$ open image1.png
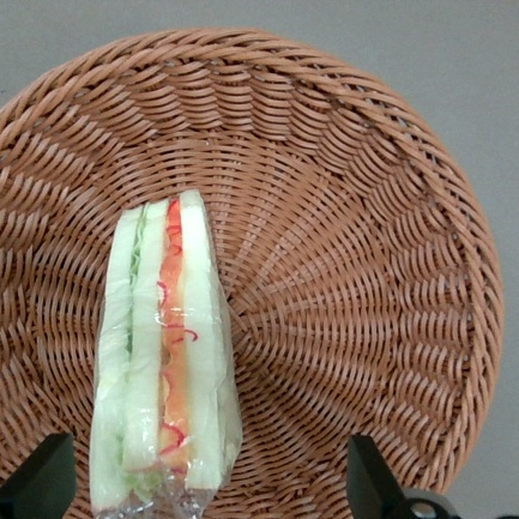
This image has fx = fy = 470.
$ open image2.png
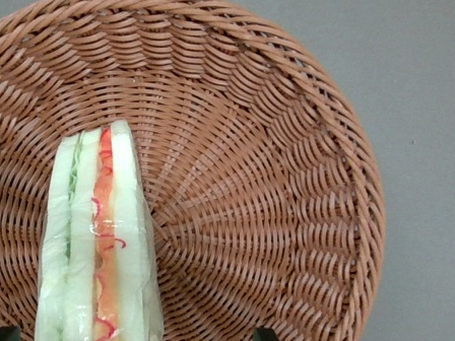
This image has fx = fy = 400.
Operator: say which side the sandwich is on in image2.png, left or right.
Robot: Left
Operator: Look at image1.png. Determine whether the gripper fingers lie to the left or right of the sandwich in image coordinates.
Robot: Right
